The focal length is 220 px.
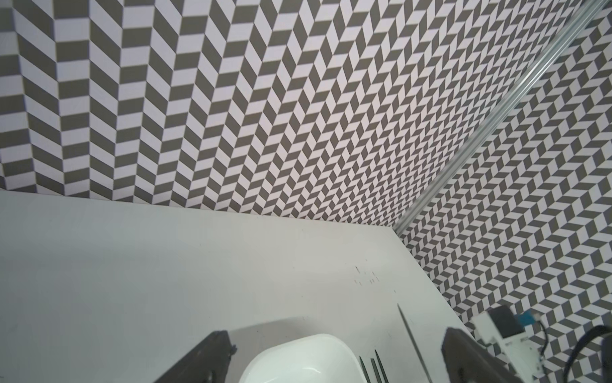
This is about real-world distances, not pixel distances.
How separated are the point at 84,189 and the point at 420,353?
667mm

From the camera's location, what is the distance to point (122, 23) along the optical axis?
0.28 m

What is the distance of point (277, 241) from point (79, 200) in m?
0.33

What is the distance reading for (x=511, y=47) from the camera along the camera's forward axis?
0.52m

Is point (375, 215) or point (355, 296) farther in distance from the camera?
point (375, 215)

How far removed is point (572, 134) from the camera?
20.25 inches

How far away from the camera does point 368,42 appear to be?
0.39m

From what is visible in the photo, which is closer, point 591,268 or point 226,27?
point 226,27

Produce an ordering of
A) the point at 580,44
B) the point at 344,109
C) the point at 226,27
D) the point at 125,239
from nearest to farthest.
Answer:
the point at 226,27, the point at 125,239, the point at 344,109, the point at 580,44

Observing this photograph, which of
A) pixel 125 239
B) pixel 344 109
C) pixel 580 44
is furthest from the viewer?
pixel 580 44

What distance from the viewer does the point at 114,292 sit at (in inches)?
11.82

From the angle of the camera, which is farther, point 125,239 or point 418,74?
point 418,74

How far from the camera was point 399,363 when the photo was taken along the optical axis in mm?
401

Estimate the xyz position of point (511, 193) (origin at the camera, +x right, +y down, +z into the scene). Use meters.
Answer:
(0.597, 0.003, 0.603)

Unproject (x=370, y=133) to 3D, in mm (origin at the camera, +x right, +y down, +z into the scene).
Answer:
(157, -127, 528)

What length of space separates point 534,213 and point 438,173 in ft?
0.91

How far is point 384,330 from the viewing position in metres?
0.45

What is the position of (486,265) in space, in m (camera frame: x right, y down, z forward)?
(0.555, 0.212, 0.632)

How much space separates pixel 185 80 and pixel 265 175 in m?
0.21

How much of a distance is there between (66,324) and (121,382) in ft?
0.28

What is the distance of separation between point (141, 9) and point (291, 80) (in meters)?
0.19

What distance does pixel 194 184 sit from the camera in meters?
0.44

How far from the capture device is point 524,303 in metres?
0.55
